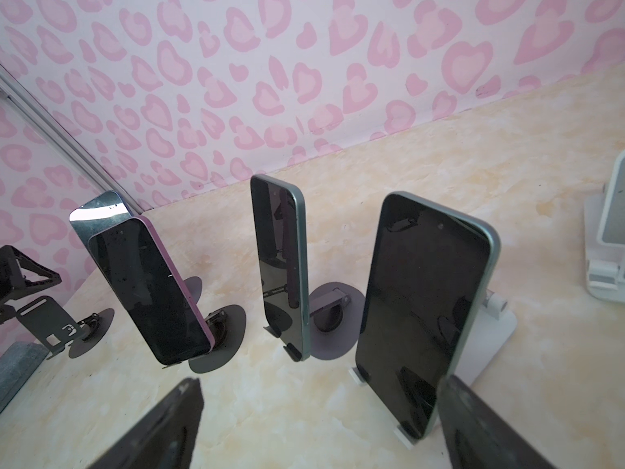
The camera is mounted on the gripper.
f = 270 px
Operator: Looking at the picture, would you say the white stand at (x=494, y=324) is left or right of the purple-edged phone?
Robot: Right
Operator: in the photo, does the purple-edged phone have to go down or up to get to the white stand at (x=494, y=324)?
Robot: Down
